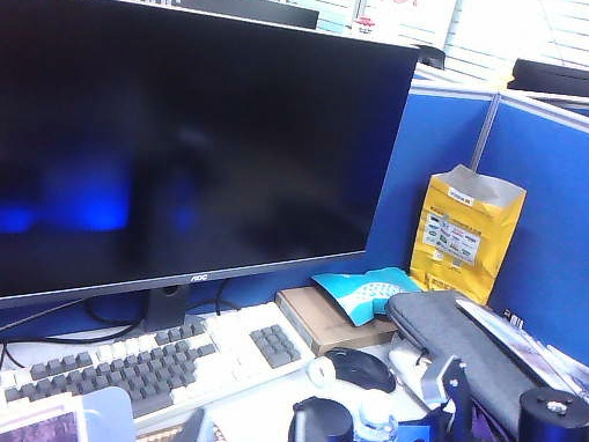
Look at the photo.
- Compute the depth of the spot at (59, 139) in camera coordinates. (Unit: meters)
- Around 0.58 m.
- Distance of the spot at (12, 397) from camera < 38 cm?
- No.
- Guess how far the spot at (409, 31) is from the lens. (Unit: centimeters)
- Around 294 cm.
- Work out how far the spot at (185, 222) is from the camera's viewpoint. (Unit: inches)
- Around 28 in.
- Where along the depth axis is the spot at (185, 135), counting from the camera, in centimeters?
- Around 65 cm.
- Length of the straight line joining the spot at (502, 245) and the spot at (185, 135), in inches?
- Around 27 in.
